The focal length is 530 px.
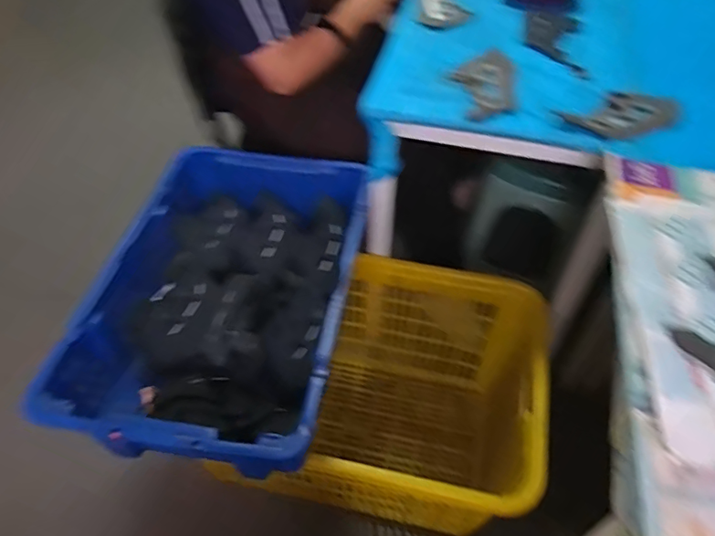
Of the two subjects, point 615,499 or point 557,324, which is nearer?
point 615,499

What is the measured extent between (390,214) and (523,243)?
53.3 cm

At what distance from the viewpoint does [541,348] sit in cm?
113.4

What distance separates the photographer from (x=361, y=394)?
4.657 feet

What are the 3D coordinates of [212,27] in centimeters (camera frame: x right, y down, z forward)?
(-36.8, -60.9, 138.7)

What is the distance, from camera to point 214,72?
1.491 m

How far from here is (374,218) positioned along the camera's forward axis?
3.717ft

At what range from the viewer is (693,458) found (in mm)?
515

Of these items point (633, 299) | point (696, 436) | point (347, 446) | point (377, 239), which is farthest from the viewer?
point (347, 446)

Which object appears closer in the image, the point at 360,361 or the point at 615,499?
the point at 615,499

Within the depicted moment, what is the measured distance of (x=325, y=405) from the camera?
1.401 meters

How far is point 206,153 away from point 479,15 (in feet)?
2.215

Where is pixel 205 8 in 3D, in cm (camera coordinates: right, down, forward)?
(-37.2, -63.6, 134.4)

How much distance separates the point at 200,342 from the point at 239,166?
1.364 ft

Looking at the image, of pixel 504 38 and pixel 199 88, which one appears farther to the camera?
pixel 199 88

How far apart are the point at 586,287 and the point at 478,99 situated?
1.410 feet

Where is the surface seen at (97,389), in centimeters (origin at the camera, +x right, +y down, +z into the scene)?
(-45.6, 21.4, 93.4)

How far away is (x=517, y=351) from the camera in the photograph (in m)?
1.199

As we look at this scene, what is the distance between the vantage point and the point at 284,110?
160.0 cm

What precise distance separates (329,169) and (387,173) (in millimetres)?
162

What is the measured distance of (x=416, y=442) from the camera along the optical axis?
1350 mm

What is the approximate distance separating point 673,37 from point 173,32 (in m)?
1.180

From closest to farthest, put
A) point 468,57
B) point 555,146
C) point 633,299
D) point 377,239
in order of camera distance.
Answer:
point 633,299 < point 555,146 < point 468,57 < point 377,239
